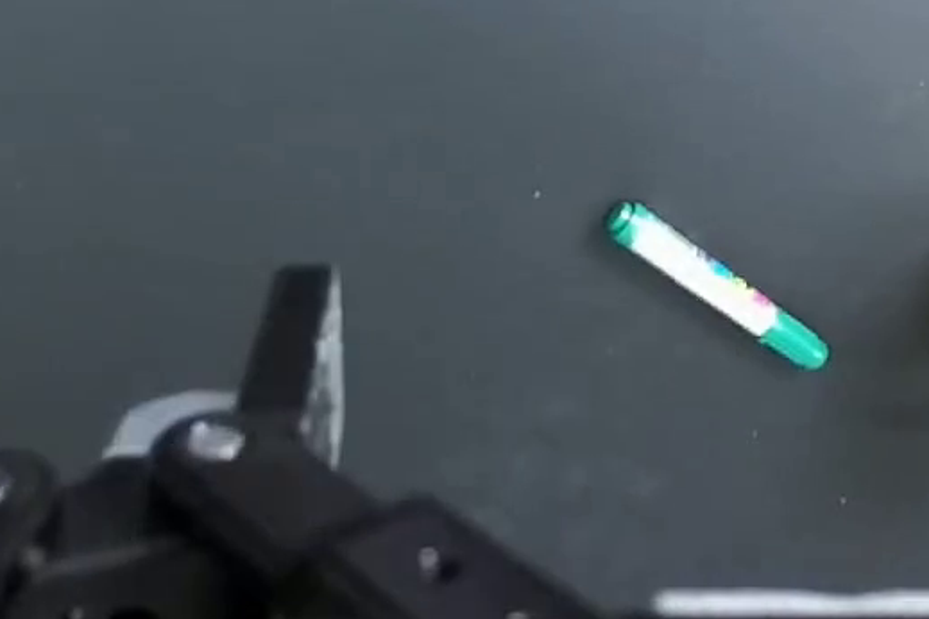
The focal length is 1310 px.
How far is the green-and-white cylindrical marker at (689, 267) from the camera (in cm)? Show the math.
True size ≈ 12.4 cm
Opposite edges: (613, 211), (822, 365)
Size in the image = √((822 - 613)² + (365 - 211)²) = 260 px
Distance = focal length · true size / size in the image = 1310 · 12.4 / 260 = 62.5 cm
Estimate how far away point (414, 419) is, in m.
0.635
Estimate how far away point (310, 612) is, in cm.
9.2
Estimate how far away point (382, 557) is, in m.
0.092
